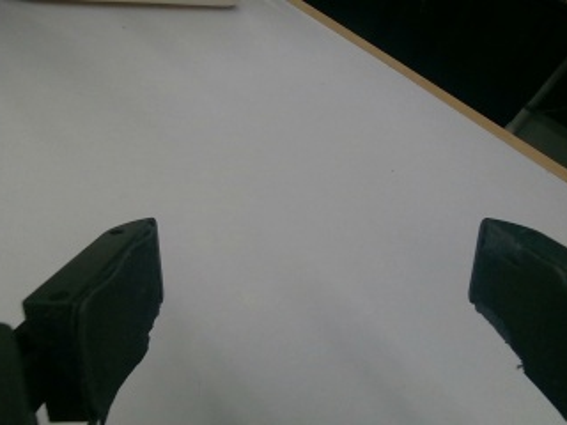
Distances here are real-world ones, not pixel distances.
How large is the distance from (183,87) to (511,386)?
26.6 centimetres

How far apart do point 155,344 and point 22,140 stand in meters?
0.13

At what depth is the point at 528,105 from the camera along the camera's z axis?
1.42m

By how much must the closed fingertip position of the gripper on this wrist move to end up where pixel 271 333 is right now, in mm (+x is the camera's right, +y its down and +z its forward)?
(-14, 45, 50)

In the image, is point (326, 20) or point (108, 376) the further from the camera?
point (326, 20)

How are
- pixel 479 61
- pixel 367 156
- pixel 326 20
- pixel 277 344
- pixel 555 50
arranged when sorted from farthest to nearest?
pixel 479 61 > pixel 555 50 > pixel 326 20 > pixel 367 156 > pixel 277 344

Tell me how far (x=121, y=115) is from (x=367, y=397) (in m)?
0.20

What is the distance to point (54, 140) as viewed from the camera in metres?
0.20

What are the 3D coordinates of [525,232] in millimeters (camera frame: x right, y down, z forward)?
(52, 4, 83)

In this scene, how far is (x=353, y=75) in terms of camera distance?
0.39 metres

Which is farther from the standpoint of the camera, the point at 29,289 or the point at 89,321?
the point at 29,289

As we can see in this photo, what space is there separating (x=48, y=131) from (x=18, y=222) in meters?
0.07

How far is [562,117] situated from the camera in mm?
1413

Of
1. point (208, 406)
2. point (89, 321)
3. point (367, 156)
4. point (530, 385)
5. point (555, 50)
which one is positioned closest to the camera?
point (89, 321)

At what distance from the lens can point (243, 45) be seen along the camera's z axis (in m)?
0.36

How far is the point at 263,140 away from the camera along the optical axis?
10.21 inches

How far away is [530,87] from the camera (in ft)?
4.62

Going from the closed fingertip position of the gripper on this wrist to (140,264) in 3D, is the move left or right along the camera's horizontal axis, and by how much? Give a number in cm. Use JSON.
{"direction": "left", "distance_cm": 3.8}

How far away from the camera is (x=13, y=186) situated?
0.17m

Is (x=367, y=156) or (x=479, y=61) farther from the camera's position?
(x=479, y=61)

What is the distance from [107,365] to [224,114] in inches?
8.79

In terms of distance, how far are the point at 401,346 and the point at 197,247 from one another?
0.11 metres

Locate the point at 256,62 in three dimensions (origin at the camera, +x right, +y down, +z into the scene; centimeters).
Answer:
(-2.4, -13.3, 34.2)

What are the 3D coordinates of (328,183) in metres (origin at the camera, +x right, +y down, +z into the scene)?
(0.029, -0.019, 0.248)

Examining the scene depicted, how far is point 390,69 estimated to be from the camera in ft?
1.42

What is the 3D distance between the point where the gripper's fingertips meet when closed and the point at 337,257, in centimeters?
9.6

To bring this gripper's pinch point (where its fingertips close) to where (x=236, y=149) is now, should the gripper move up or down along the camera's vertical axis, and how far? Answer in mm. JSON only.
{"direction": "up", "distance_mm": 46}
